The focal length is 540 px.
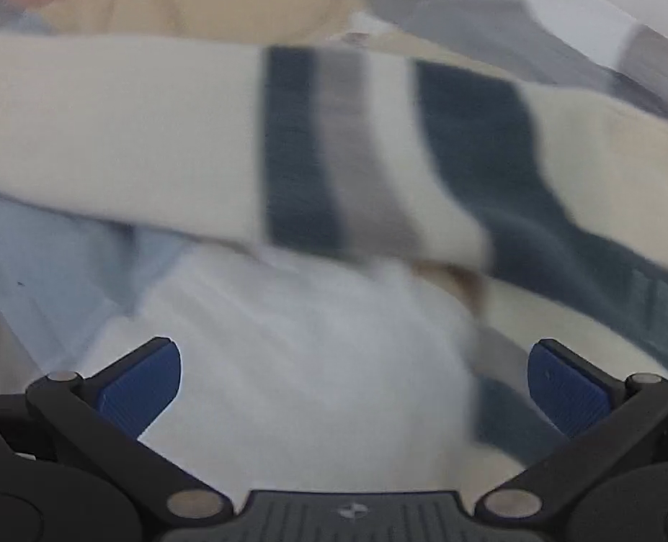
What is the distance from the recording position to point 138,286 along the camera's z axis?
0.224 meters

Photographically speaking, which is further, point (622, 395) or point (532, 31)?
point (532, 31)

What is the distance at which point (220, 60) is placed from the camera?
30.3cm

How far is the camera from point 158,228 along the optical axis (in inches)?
9.60

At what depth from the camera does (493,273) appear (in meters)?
0.252

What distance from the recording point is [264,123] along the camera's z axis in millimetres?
280

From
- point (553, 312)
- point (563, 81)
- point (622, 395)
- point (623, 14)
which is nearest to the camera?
point (622, 395)

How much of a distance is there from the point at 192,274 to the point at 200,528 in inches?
7.20

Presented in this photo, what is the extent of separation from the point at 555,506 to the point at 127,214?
23.1cm

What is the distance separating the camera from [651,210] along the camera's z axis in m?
0.308

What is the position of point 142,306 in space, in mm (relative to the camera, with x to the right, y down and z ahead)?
(-82, 16, 219)

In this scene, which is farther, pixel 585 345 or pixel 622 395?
pixel 585 345

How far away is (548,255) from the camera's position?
25.5 cm

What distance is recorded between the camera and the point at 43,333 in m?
0.202

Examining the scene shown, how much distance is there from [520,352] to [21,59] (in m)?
0.330

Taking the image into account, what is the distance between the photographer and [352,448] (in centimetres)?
20.3

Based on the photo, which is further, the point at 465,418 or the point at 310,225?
the point at 310,225

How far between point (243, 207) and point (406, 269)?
0.083 meters

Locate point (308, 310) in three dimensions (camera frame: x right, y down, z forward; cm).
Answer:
(-1.1, 1.7, 23.4)

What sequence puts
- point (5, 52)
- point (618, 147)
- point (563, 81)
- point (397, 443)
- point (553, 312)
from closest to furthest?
point (397, 443) → point (553, 312) → point (5, 52) → point (618, 147) → point (563, 81)

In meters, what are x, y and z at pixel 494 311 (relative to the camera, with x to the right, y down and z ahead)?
(0.075, 0.020, 0.246)

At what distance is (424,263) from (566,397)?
0.489ft

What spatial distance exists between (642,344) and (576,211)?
9.2 cm
